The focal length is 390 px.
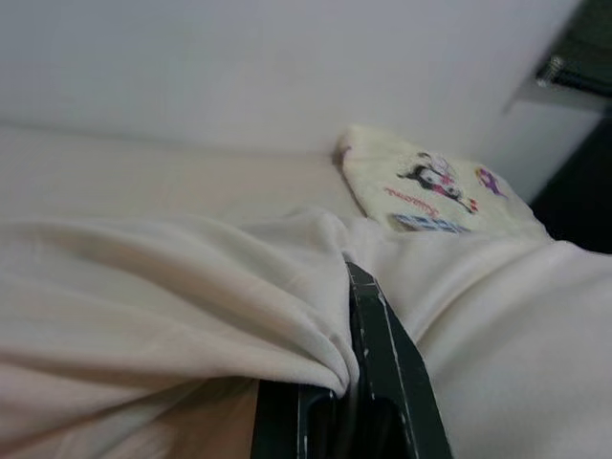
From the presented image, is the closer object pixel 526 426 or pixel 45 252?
pixel 526 426

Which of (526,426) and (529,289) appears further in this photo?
(529,289)

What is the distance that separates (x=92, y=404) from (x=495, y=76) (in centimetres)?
113.5

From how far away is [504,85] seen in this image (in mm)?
1024

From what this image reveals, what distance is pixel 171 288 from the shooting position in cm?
8.9

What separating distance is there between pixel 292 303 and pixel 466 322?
0.177ft

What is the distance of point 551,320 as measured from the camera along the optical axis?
0.10 m

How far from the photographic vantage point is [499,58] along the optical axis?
958 millimetres

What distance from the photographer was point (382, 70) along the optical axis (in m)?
0.88

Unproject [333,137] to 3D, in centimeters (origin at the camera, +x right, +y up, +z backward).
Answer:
(6.0, 22.0, -95.0)

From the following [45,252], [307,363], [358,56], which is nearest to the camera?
[307,363]

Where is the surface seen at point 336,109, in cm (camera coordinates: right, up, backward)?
(6.4, 27.3, -90.2)

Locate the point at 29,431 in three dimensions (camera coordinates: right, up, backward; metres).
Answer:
(-0.051, -0.037, -0.072)

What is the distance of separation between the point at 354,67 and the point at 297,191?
0.30m

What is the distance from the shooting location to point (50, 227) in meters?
0.11

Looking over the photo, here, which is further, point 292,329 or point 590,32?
point 590,32

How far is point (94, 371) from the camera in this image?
72 mm

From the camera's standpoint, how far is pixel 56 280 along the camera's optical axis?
0.10 metres

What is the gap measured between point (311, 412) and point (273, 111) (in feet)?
2.77

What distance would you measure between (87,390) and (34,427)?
1.1 centimetres

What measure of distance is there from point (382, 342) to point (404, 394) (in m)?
0.01

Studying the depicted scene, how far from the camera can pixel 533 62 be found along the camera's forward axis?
3.290 ft

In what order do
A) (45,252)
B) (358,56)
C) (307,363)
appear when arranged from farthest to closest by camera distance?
(358,56) > (45,252) > (307,363)
